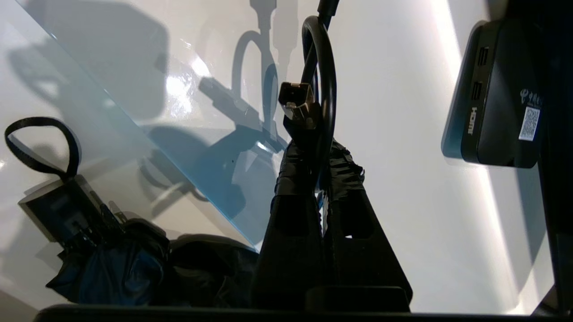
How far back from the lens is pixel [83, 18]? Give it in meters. 0.199 m
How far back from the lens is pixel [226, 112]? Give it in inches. 9.7 in
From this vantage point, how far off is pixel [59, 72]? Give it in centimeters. 21.4 cm
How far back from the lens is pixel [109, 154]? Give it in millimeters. 243 mm
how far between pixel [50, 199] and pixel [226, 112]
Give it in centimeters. 14.9 cm
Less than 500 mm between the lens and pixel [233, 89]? yes
